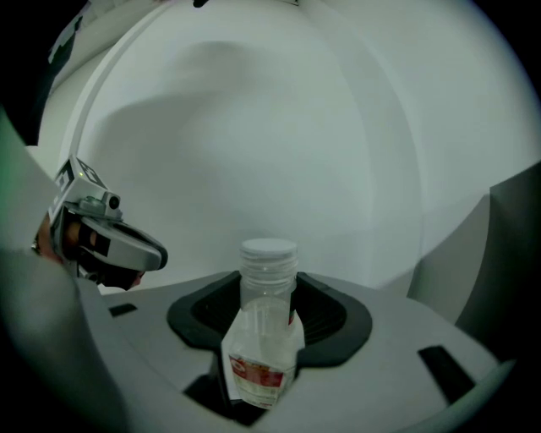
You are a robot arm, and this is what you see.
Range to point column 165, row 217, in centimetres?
I'd say 20.9 centimetres.
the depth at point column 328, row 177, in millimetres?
The camera is 296 millimetres from point column 328, row 177.
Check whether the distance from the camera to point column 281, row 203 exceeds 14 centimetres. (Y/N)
Y
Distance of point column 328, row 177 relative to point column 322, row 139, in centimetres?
It's about 10.0 centimetres.
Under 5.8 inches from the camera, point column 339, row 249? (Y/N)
N
